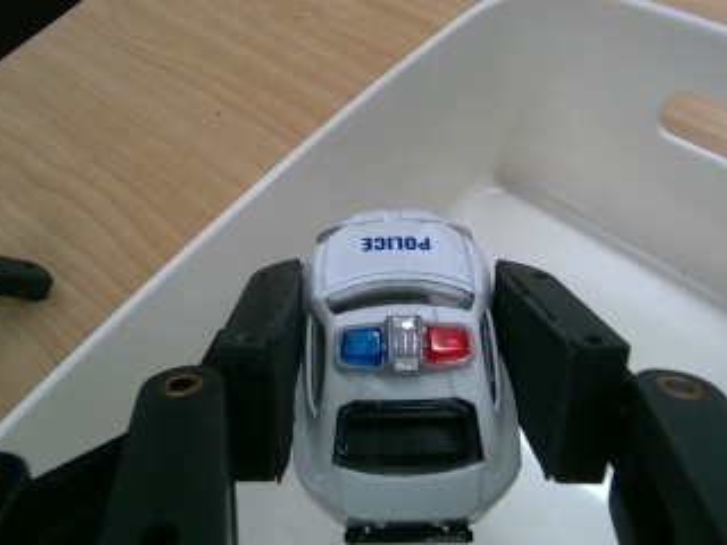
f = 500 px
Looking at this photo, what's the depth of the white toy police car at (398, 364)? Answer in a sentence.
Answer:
The white toy police car at (398, 364) lies at roughly 0.084 meters from the camera.
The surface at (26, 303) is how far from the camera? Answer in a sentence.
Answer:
In this image, the depth of the surface at (26, 303) is roughly 0.245 meters.
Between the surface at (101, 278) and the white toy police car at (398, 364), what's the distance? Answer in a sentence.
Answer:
Going straight from the surface at (101, 278) to the white toy police car at (398, 364) covers 0.215 meters.
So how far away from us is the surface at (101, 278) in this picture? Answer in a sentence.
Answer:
The distance from the camera to the surface at (101, 278) is 0.247 meters.
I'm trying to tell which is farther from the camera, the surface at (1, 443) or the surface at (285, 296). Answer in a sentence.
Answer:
Of the pair the surface at (1, 443) and the surface at (285, 296), the one farther out is the surface at (1, 443).
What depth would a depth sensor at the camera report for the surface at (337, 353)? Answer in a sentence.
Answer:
In this image, the depth of the surface at (337, 353) is roughly 0.086 meters.
